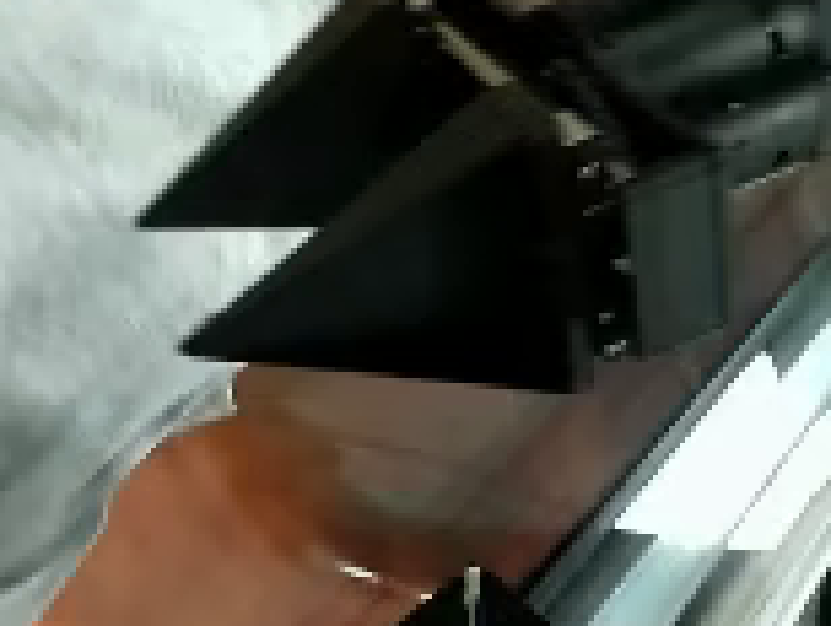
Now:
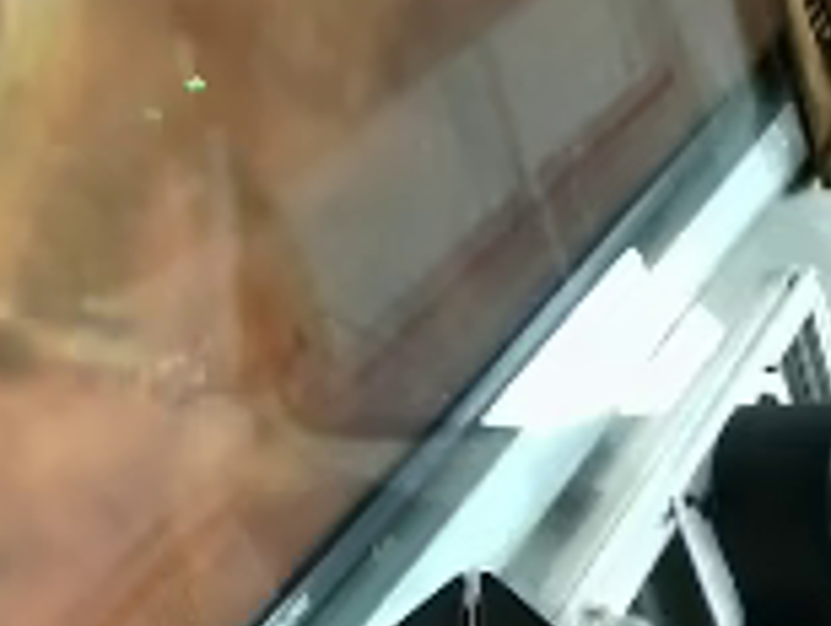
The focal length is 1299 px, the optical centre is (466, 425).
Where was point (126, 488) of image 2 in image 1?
out of view
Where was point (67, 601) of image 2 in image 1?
out of view
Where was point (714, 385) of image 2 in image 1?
[822, 522]
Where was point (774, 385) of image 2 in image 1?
out of view
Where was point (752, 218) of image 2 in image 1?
out of view
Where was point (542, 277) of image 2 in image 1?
[644, 425]
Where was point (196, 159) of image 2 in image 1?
hidden
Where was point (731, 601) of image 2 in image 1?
out of view
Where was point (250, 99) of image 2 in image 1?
hidden
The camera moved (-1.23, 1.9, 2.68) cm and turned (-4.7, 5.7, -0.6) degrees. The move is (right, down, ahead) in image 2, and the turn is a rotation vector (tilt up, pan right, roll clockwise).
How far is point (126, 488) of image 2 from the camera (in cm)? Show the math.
In image 1: out of view, so can't triangulate
Depth by eye ≈ 44.0 cm
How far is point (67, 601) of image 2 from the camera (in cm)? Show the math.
In image 1: out of view, so can't triangulate
Depth by eye ≈ 42.2 cm
